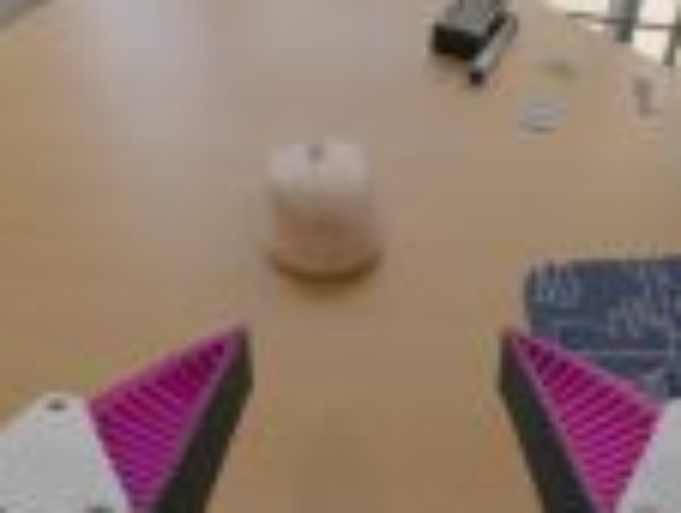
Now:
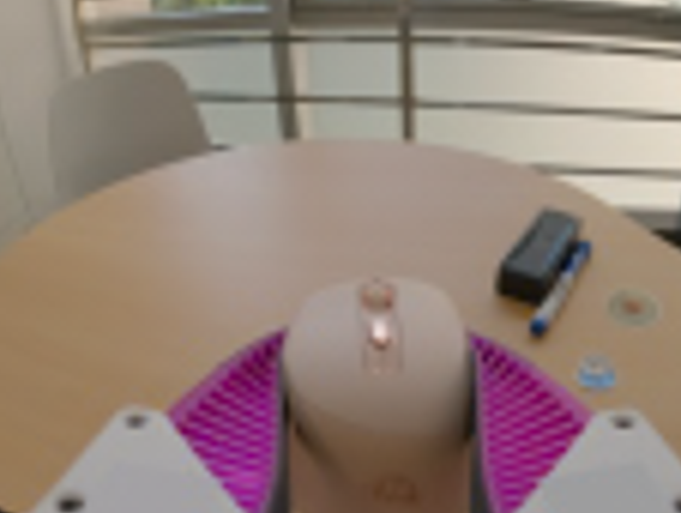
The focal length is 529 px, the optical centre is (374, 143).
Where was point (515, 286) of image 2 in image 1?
[449, 44]
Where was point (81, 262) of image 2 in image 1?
[23, 66]
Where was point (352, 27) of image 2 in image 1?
out of view
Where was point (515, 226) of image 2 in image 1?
[444, 6]
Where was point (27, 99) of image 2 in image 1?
out of view
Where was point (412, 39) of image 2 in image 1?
out of view
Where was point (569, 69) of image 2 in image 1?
out of view
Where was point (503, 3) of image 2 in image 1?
out of view
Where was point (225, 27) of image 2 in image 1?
out of view
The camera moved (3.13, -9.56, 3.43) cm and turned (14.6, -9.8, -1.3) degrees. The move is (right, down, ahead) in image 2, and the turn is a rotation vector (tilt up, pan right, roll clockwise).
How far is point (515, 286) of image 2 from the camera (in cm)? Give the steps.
Same point in image 1: (449, 44)
Lens distortion: too large to triangulate
Depth ≈ 45.6 cm
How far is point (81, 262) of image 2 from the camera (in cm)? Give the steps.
Same point in image 1: (23, 66)
Lens distortion: too large to triangulate
Depth ≈ 52.8 cm
